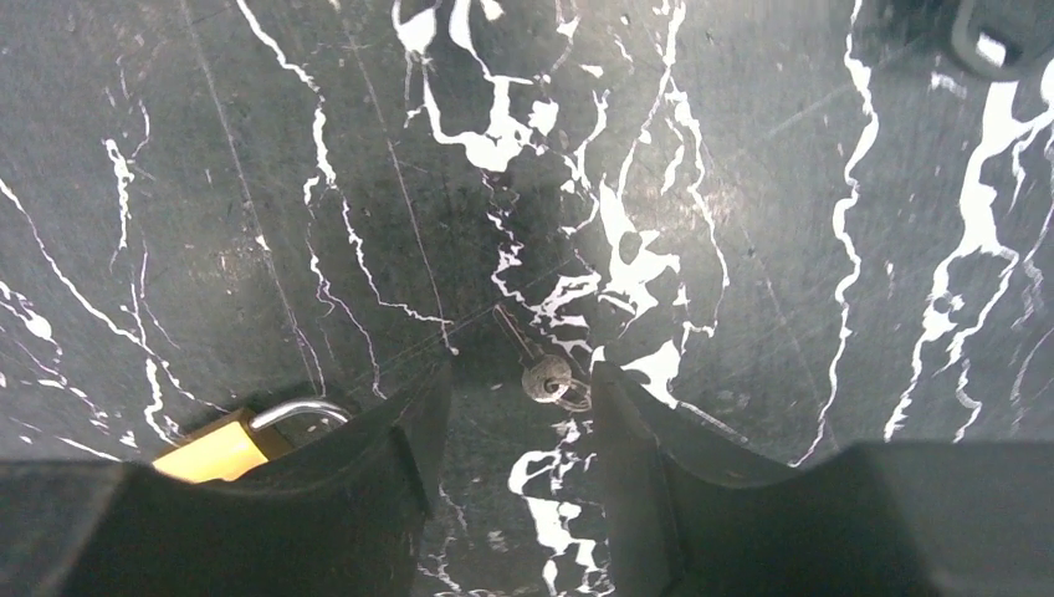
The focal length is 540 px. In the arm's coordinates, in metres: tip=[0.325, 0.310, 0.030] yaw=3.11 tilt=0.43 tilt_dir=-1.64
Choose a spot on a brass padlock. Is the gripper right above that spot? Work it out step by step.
Brass padlock: pixel (235, 444)
Going straight down, the gripper lands at: (500, 349)
Gap right in the picture ≈ -0.075 m
Gap up in the picture ≈ -0.022 m
Picture right, in the arm's axes = (cos(yaw), sin(yaw)) = (cos(3.11), sin(3.11)) = (-1.000, 0.032)
Picture up, in the arm's axes = (-sin(yaw), cos(yaw)) = (-0.032, -1.000)
Move = gap right × picture right + gap up × picture up = -0.075 × (-1.000, 0.032) + (-0.022) × (-0.032, -1.000) = (0.076, 0.020) m
Goal = tip + move = (0.325, 0.310) + (0.076, 0.020) = (0.401, 0.330) m
Length of the move = √(0.076² + 0.020²) = 0.079 m
Lined up (within 0.02 m)? 0.079 ≥ 0.02, so no
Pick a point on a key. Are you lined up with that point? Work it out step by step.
Key: pixel (547, 379)
Going straight down, the gripper lands at: (500, 349)
Gap right in the picture ≈ 0.014 m
Gap up in the picture ≈ -0.012 m
Picture right, in the arm's axes = (cos(yaw), sin(yaw)) = (cos(3.11), sin(3.11)) = (-1.000, 0.032)
Picture up, in the arm's axes = (-sin(yaw), cos(yaw)) = (-0.032, -1.000)
Move = gap right × picture right + gap up × picture up = 0.014 × (-1.000, 0.032) + (-0.012) × (-0.032, -1.000) = (-0.014, 0.012) m
Goal = tip + move = (0.325, 0.310) + (-0.014, 0.012) = (0.311, 0.322) m
Length of the move = √((-0.014)² + 0.012²) = 0.018 m
Lined up (within 0.02 m)? 0.018 < 0.02, so yes
